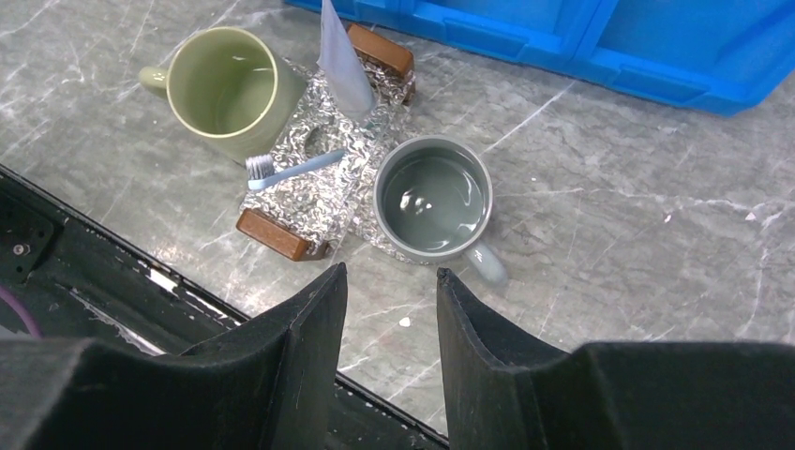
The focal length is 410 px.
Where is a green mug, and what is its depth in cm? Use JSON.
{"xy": [230, 86], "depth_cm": 38.6}
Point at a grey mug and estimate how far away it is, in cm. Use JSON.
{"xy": [434, 191], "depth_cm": 38.2}
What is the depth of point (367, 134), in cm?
33.1
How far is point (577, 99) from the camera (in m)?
0.390
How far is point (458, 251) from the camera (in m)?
0.297
